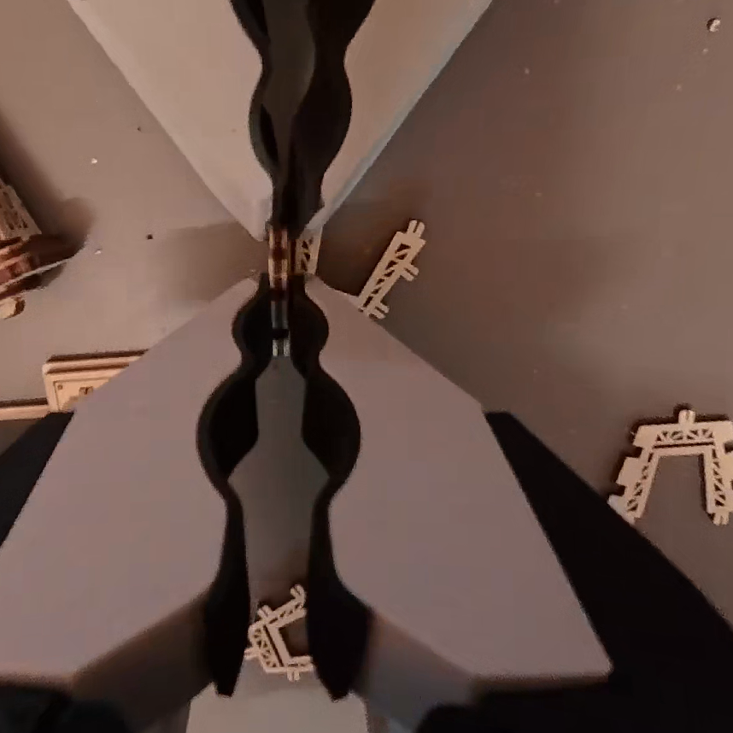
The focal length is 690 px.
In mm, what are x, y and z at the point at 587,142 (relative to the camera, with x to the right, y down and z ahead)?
(45, -48, 154)

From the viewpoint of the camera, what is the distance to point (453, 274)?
15.9 centimetres

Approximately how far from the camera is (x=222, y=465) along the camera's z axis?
0.335 ft

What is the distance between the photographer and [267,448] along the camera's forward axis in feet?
0.55

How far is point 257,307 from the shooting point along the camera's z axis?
0.12m

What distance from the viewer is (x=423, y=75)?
0.11m

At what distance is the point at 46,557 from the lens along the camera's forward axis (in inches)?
2.82

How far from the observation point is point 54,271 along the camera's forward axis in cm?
14.7

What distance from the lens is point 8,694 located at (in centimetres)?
5.9

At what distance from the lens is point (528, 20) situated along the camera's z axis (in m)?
0.14

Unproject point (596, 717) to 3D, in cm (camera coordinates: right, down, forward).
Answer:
(2.0, 3.1, 6.5)

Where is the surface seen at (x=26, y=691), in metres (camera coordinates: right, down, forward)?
(-0.032, 0.030, 0.060)
